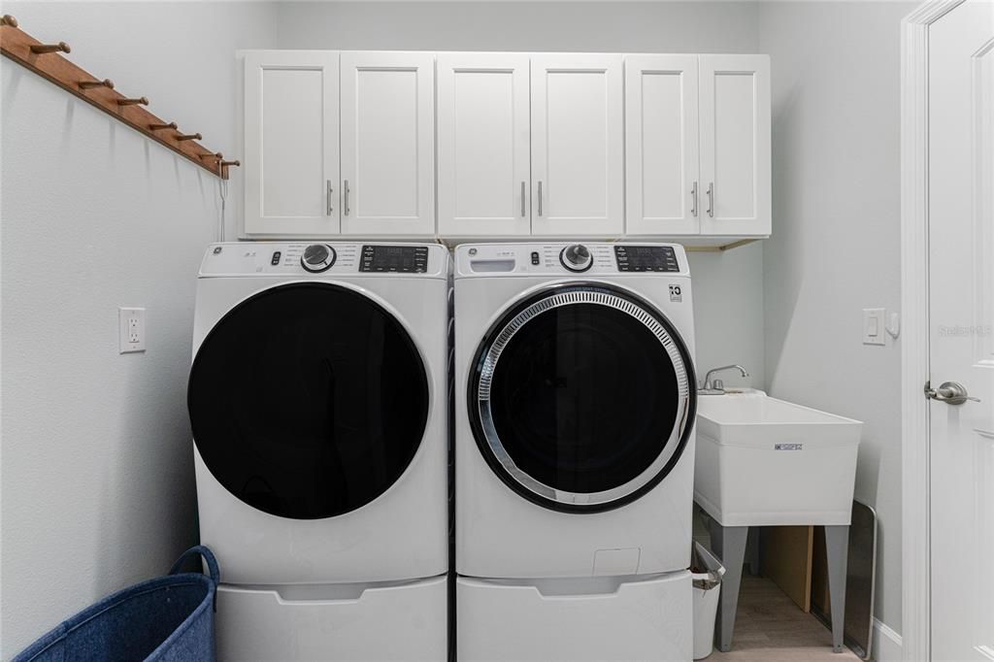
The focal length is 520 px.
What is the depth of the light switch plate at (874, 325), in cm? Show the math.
Edges: (874, 308), (874, 345)
Actual size ≈ 12.8 cm
Size in pixels = 345 - 308 = 37 px
Distance from the camera = focal length · actual size / size in pixels = 520 · 12.8 / 37 = 179.9 cm
